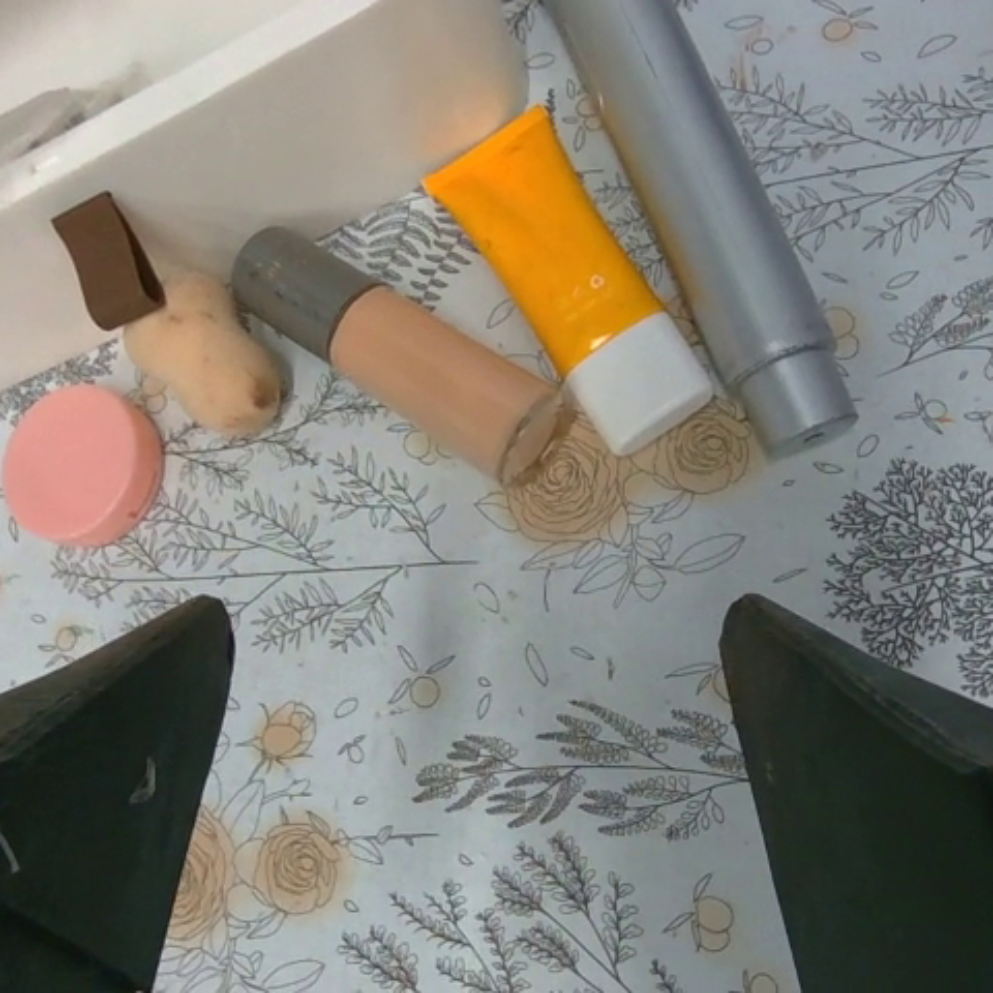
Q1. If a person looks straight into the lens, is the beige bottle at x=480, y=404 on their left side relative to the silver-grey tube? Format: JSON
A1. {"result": "no"}

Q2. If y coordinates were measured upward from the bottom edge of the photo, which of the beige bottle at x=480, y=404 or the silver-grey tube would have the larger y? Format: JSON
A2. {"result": "the silver-grey tube"}

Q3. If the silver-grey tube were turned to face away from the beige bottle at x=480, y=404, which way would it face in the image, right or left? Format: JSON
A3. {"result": "right"}

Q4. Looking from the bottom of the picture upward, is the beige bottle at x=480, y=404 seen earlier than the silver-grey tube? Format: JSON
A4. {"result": "yes"}

